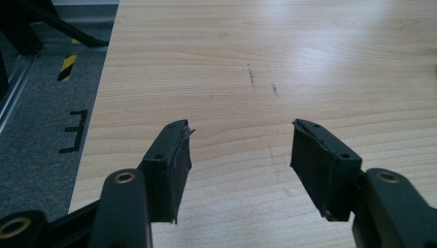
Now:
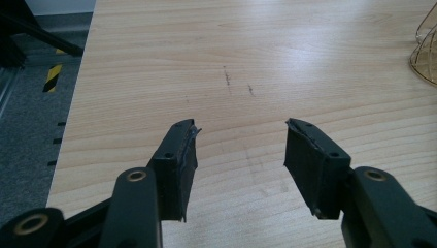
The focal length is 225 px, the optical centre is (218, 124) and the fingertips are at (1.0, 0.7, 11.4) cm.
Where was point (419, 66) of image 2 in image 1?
out of view
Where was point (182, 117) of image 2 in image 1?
[207, 112]
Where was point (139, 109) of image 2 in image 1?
[164, 101]
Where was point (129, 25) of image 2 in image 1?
[154, 18]
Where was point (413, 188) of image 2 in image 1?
out of view
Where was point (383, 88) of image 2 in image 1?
[410, 95]
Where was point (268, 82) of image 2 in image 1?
[292, 82]
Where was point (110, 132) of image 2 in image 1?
[135, 123]
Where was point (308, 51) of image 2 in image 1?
[333, 53]
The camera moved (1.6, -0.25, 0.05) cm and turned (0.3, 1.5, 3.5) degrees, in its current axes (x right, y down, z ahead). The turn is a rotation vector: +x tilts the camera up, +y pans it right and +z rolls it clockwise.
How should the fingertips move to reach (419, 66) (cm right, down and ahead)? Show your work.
Same point in image 1: out of view, so can't triangulate
Depth by eye ≈ 24.4 cm
Right of the camera ≈ 22.1 cm
Down from the camera ≈ -6.3 cm
Offset = (right, down, depth) - fingertips = (22.1, -6.3, 24.4) - (1.0, 0.7, 11.4) = (21.1, -7.0, 13.0) cm
Between the fingers? no
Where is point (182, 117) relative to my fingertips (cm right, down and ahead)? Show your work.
Same point in image 1: (207, 112)
Lens distortion: small
Without the rotation = (207, 112) rotated by (-0.3, -1.5, -3.5) degrees = (200, 114)
Disparity in x = 200 - 182 = 18 px
Pixels from centre = 200 - 218 = -18 px
Depth = (focal length * move right - pixels from centre * move ahead) / disparity = (225 * 1.6 - (-18) * 0.05) / 18 = (360 - (-0.9)) / 18 = 360.9 / 18 = 20.0 cm
Right of the camera = (x - centre x) * depth / focal length = (182 - 218) * 20.0 / 225 = -3.2 cm
Down from the camera = (y - centre y) * depth / focal length = (117 - 124) * 20.0 / 225 = -0.6 cm
Offset = (right, down, depth) - fingertips = (-3.2, -0.6, 20.0) - (1.0, 0.7, 11.4) = (-4.2, -1.3, 8.6) cm
Between the fingers? no
